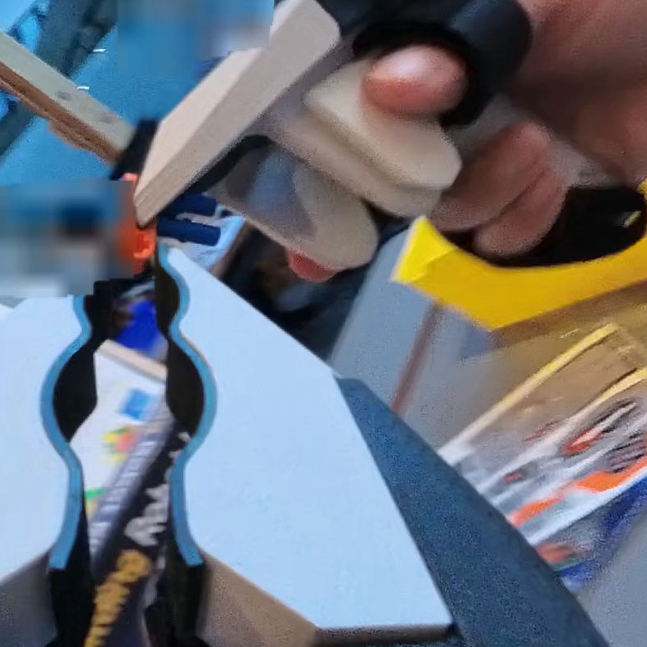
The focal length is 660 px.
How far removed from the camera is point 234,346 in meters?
0.102

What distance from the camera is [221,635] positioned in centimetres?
7.2

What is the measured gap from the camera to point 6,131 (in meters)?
4.362

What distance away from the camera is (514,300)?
607 mm

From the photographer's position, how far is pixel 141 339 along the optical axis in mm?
1913

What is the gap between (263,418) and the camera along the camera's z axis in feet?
0.295
